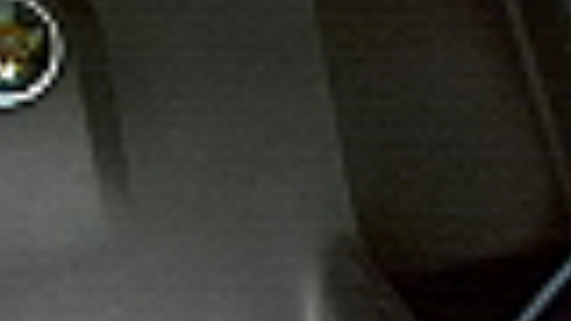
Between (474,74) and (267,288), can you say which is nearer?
(267,288)

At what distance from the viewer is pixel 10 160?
0.999 feet

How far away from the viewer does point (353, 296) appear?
0.356 m

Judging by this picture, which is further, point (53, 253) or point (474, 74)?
point (474, 74)

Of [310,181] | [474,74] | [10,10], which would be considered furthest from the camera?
[474,74]

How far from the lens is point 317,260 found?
0.359m

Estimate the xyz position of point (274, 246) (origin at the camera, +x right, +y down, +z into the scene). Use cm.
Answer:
(-0.6, 4.6, 35.2)

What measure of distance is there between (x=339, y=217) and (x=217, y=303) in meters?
0.082

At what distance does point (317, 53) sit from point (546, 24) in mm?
198

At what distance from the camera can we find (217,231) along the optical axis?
34.2cm

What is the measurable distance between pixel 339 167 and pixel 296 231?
0.144 feet

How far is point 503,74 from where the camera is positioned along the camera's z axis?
1.562 feet

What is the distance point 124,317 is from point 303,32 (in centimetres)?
18.2

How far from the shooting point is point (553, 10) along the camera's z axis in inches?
18.41

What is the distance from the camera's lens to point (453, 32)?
0.462 meters

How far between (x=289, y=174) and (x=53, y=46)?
141 millimetres

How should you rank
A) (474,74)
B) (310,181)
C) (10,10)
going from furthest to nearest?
(474,74), (310,181), (10,10)

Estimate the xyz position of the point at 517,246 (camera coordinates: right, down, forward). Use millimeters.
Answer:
(156, 57, 460)

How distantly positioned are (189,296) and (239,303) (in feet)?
0.089

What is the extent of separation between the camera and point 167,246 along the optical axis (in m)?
0.333

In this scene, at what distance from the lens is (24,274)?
12.11 inches

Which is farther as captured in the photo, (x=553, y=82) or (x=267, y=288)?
(x=553, y=82)

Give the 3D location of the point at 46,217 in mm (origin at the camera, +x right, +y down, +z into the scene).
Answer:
(-118, 28, 312)
